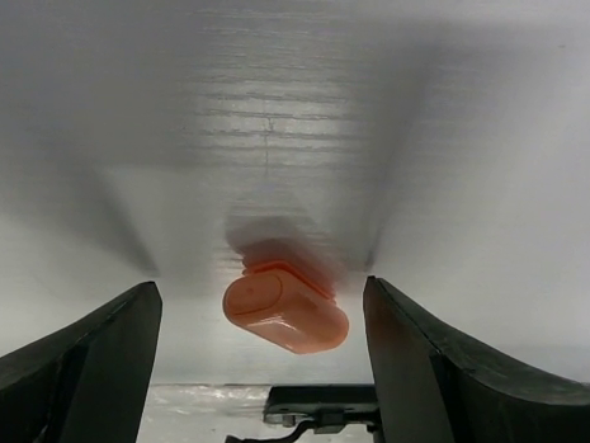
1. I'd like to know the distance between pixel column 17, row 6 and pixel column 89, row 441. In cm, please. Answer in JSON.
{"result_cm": 7.5}
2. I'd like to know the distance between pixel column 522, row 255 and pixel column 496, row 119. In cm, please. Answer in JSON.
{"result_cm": 7.3}
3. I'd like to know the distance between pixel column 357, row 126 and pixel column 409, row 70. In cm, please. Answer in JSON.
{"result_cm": 1.6}
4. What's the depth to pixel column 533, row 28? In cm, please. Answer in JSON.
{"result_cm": 8.2}
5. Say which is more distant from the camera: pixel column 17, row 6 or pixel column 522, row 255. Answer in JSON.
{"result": "pixel column 522, row 255"}
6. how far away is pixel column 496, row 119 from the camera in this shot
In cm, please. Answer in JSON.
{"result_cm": 10.2}
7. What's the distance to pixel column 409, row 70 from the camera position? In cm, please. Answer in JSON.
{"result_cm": 8.9}
